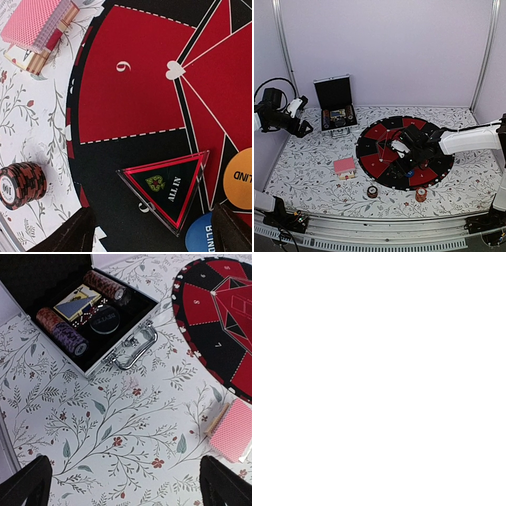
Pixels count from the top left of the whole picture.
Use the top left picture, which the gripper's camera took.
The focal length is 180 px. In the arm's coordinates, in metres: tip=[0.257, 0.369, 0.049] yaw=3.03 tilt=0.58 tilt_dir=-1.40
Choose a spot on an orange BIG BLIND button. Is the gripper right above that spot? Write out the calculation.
Orange BIG BLIND button: pixel (251, 179)
Spot straight below the gripper: (161, 198)
Gap right in the picture ≈ 0.070 m
Gap up in the picture ≈ 0.012 m
Picture right, in the arm's axes = (cos(yaw), sin(yaw)) = (cos(3.03), sin(3.03)) = (-0.994, 0.111)
Picture up, in the arm's axes = (-sin(yaw), cos(yaw)) = (-0.111, -0.994)
Move = gap right × picture right + gap up × picture up = 0.070 × (-0.994, 0.111) + 0.012 × (-0.111, -0.994) = (-0.071, -0.004) m
Target = tip + move = (0.257, 0.369) + (-0.071, -0.004) = (0.186, 0.365) m
Length of the move = √((-0.071)² + (-0.004)²) = 0.071 m
Lined up (within 0.02 m)? 0.071 ≥ 0.02, so no
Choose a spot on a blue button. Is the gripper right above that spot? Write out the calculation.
Blue button: pixel (204, 235)
Spot straight below the gripper: (161, 198)
Gap right in the picture ≈ 0.034 m
Gap up in the picture ≈ -0.031 m
Picture right, in the arm's axes = (cos(yaw), sin(yaw)) = (cos(3.03), sin(3.03)) = (-0.994, 0.111)
Picture up, in the arm's axes = (-sin(yaw), cos(yaw)) = (-0.111, -0.994)
Move = gap right × picture right + gap up × picture up = 0.034 × (-0.994, 0.111) + (-0.031) × (-0.111, -0.994) = (-0.030, 0.035) m
Target = tip + move = (0.257, 0.369) + (-0.030, 0.035) = (0.227, 0.404) m
Length of the move = √((-0.030)² + 0.035²) = 0.046 m
Lined up (within 0.02 m)? 0.046 ≥ 0.02, so no
